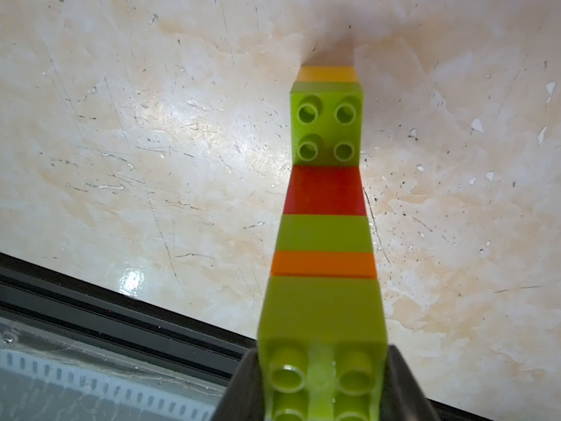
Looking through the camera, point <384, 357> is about 8.4cm away.
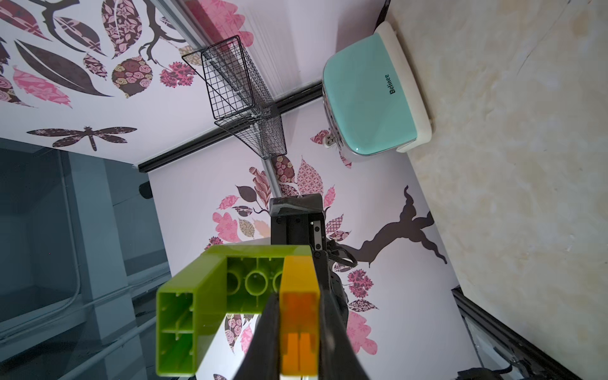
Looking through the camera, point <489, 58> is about 29.1cm away.
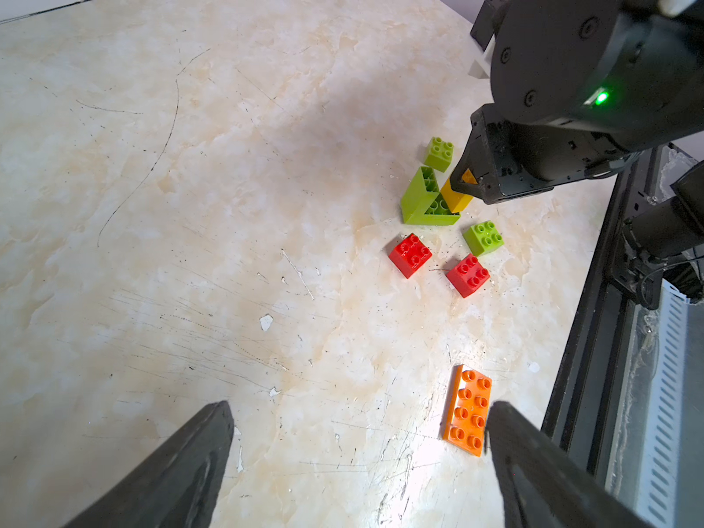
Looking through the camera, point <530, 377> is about 30.4cm away.
